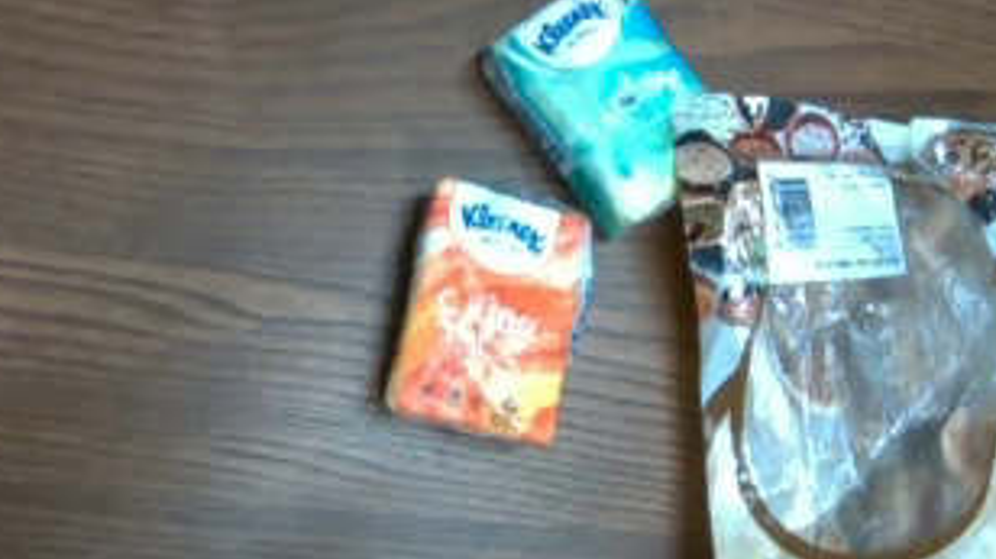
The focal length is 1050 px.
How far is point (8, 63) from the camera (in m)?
0.325
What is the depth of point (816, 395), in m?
0.337
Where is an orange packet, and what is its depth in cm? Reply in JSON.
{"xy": [502, 279], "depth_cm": 31.9}
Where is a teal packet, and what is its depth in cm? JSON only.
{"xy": [586, 72], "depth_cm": 33.8}
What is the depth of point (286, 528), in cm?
32.5
